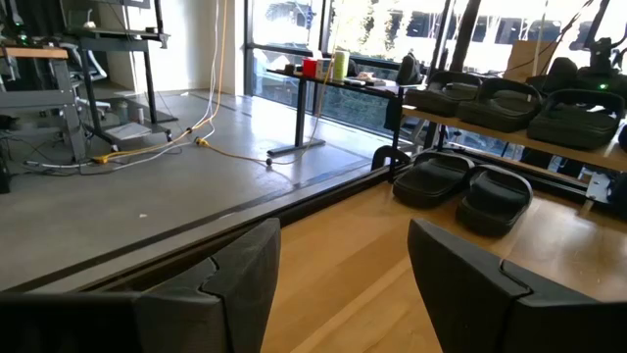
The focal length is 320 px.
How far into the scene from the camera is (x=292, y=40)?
463.5 centimetres

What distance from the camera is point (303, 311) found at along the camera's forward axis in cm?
30.7

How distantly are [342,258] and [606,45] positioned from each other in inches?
23.55

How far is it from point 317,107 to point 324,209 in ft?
12.422

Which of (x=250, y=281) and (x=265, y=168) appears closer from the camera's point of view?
(x=250, y=281)

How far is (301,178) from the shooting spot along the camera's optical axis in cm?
263.4

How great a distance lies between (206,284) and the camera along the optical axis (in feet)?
0.206

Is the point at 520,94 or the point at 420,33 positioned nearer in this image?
the point at 520,94

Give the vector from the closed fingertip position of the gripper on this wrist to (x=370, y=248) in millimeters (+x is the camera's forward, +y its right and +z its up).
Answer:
(303, 61, -70)

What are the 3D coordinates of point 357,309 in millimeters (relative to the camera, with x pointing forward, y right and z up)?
(316, 41, -129)

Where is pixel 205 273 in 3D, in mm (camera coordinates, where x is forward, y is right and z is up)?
(68, -24, -20)

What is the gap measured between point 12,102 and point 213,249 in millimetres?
2640

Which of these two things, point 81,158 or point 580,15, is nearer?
point 580,15

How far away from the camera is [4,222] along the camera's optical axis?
5.698 feet

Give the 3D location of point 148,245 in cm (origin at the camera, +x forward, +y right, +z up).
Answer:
(166.4, -88.6, -34.6)

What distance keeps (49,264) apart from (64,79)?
1.512m

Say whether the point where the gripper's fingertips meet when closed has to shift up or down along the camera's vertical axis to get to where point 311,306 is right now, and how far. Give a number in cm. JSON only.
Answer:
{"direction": "down", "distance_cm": 10.6}

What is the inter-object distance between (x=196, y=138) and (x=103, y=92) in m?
1.857

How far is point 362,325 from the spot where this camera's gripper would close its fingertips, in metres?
0.226

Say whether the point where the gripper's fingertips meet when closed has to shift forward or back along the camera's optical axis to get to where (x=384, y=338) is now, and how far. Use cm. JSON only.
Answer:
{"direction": "forward", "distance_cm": 17.7}

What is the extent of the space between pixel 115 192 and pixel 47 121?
911 millimetres

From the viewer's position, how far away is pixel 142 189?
2.220 meters

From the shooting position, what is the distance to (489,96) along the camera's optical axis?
0.519 m

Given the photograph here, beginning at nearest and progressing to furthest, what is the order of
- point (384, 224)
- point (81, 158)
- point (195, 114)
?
point (384, 224) < point (81, 158) < point (195, 114)

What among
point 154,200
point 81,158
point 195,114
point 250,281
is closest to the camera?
point 250,281

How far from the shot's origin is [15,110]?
6.984ft

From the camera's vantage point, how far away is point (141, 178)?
7.738ft
